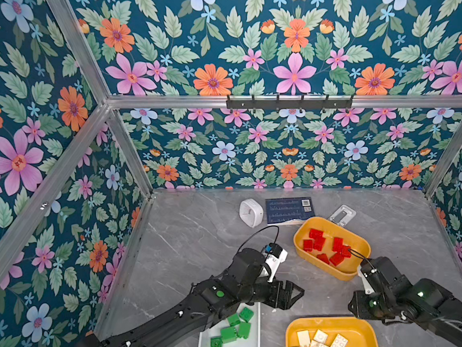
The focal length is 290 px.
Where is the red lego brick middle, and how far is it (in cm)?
(337, 242), 103.5 cm
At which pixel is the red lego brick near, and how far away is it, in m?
(335, 258), 1.009 m
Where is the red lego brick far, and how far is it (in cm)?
(317, 235), 105.2 cm
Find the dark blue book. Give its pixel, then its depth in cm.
(279, 211), 113.9 cm
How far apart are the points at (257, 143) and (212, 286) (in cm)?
64.7
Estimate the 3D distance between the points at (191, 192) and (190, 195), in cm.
4.0
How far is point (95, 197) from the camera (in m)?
0.93
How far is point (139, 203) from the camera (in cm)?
122.5
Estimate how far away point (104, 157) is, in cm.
97.3
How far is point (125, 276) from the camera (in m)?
0.99
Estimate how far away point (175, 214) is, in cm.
116.0
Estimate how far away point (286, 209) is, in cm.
114.7
